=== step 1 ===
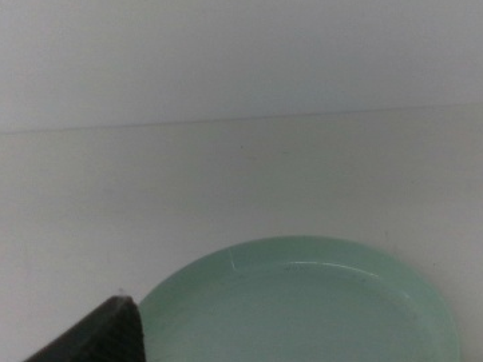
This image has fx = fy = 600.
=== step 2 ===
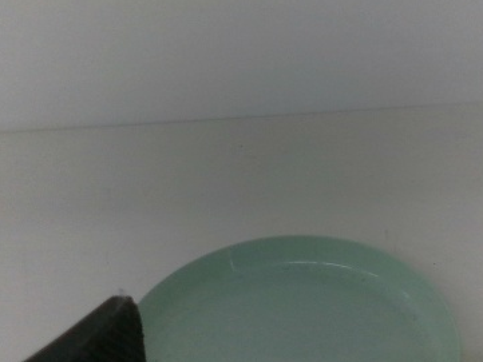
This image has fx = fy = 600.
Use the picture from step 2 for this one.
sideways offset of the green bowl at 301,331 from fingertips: left by 0.003 metres
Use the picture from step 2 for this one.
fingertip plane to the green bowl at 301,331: 0.210 metres
